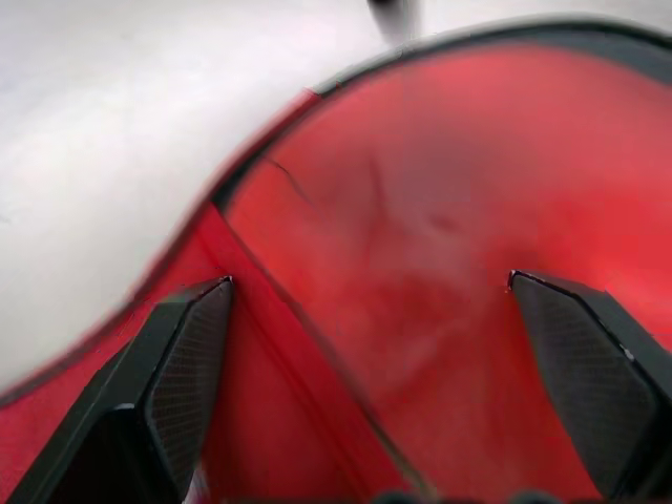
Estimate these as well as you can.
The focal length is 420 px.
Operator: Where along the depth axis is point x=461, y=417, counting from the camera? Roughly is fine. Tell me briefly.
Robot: About 9 cm.
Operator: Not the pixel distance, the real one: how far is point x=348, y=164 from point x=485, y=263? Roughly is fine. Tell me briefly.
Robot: Around 4 cm, point to point.
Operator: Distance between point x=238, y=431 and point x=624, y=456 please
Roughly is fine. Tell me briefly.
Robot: Around 7 cm, point to point.
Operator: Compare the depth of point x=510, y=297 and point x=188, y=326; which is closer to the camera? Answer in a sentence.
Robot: Point x=188, y=326 is nearer the lens.
